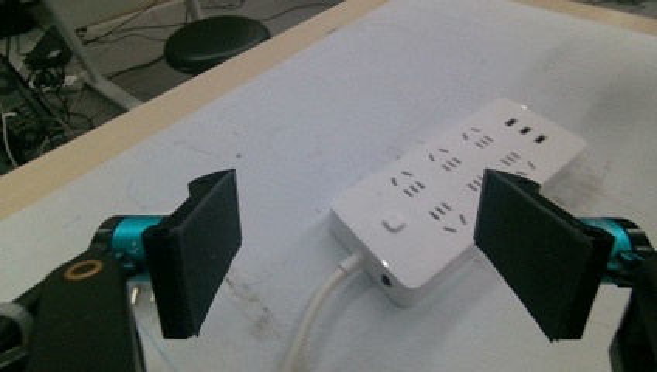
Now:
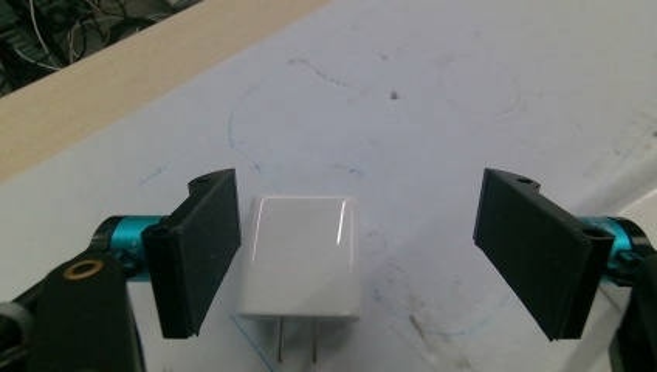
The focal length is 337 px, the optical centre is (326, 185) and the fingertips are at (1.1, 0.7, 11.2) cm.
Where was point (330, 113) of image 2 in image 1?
[195, 171]
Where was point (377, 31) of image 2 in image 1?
[234, 118]
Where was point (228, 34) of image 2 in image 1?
[138, 131]
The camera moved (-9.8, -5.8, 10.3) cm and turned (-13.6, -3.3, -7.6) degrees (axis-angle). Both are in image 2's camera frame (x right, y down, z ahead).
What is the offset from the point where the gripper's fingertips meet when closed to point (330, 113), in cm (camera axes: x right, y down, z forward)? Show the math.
Match in image 1: (195, 171)
Lens distortion: small
Corrected for the turn = (195, 171) rotated by (13.6, 3.3, 7.6) degrees = (220, 73)
Parallax in x = 220 - 330 = -110 px
Pixels from centre = 220 - 326 = -106 px
Depth = (focal length × move right - pixels from centre × move ahead) / parallax = (337 × (-9.8) - (-106) × 10.3) / (-110) = (-3302.6 - (-1091.8)) / (-110) = -2210.8 / (-110) = 20.1 cm
Right of the camera = (x - centre x) × depth / focal length = (330 - 326) × 20.1 / 337 = 0.2 cm
Down from the camera = (y - centre y) × depth / focal length = (113 - 185) × 20.1 / 337 = -4.3 cm
Offset = (right, down, depth) - fingertips = (0.2, -4.3, 20.1) - (1.1, 0.7, 11.2) = (-0.9, -5.0, 8.9) cm
Between the fingers? no
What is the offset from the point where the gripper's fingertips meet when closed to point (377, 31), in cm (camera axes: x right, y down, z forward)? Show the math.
Match in image 1: (234, 118)
Lens distortion: small
Corrected for the turn = (234, 118) rotated by (13.6, 3.3, 7.6) degrees = (264, 19)
Parallax in x = 264 - 377 = -113 px
Pixels from centre = 264 - 326 = -62 px
Depth = (focal length × move right - pixels from centre × move ahead) / parallax = (337 × (-9.8) - (-62) × 10.3) / (-113) = (-3302.6 - (-638.6)) / (-113) = -2664 / (-113) = 23.6 cm
Right of the camera = (x - centre x) × depth / focal length = (377 - 326) × 23.6 / 337 = 3.6 cm
Down from the camera = (y - centre y) × depth / focal length = (31 - 185) × 23.6 / 337 = -10.8 cm
Offset = (right, down, depth) - fingertips = (3.6, -10.8, 23.6) - (1.1, 0.7, 11.2) = (2.5, -11.5, 12.4) cm
Between the fingers? no
